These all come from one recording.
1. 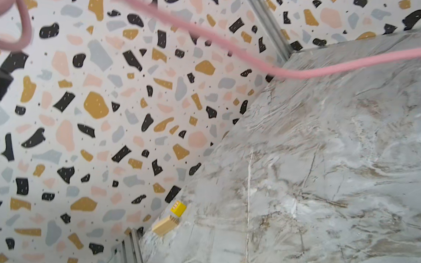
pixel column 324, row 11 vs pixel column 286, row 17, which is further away Pixel column 286, row 17 lies farther out.
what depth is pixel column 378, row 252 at Depth: 10.4 inches.
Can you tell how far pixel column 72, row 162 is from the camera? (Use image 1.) Roughly 26.2 inches.
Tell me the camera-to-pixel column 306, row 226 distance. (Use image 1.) 13.8 inches or so.
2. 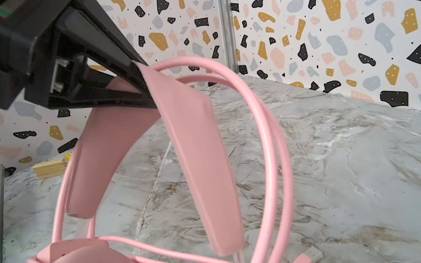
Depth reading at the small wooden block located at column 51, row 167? 20.6 inches from the camera.
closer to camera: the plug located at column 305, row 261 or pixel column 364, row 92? Closer: the plug located at column 305, row 261
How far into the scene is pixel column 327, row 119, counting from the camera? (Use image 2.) About 20.2 inches.
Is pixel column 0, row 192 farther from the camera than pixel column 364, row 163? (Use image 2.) yes
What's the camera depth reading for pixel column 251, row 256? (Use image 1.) Estimated at 15.1 inches.
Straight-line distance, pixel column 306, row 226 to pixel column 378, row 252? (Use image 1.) roughly 3.9 inches
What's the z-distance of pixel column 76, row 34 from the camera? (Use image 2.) Approximately 5.8 inches.
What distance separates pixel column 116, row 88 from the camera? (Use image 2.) Looks like 7.7 inches.
